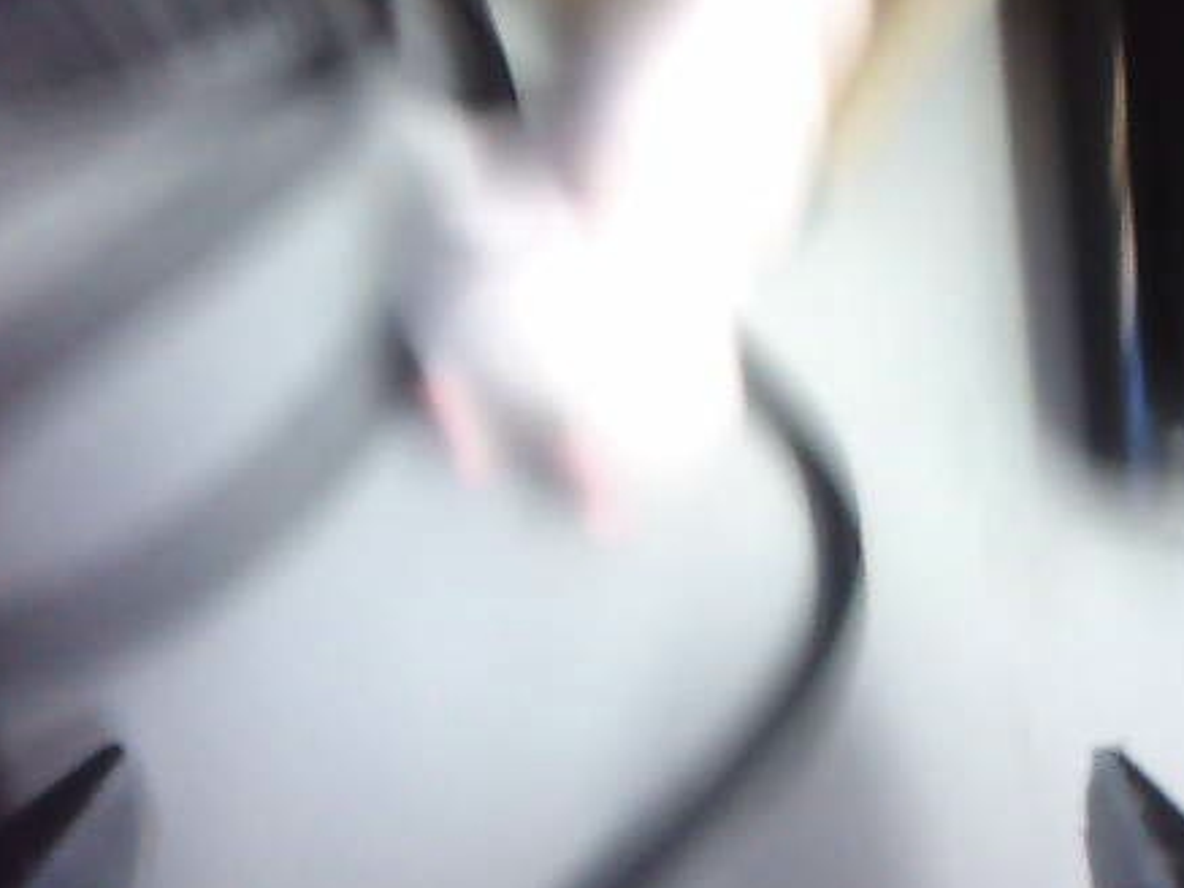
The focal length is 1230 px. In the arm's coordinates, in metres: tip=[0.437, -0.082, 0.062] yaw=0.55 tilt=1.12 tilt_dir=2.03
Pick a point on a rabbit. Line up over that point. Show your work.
Rabbit: pixel (651, 250)
Spot straight below the gripper: (573, 832)
Error right in the image ≈ 0.002 m
Error up in the image ≈ 0.055 m
Image right, in the arm's axes = (cos(yaw), sin(yaw)) = (cos(0.55), sin(0.55)) = (0.853, 0.523)
Image up, in the arm's axes = (-sin(yaw), cos(yaw)) = (-0.523, 0.853)
Move = error right × image right + error up × image up = 0.002 × (0.853, 0.523) + 0.055 × (-0.523, 0.853) = (-0.027, 0.048) m
Goal = tip + move = (0.437, -0.082) + (-0.027, 0.048) = (0.410, -0.034) m
Length of the move = √((-0.027)² + 0.048²) = 0.055 m
Lined up to begin with (within 0.02 m)? 0.055 ≥ 0.02, so no
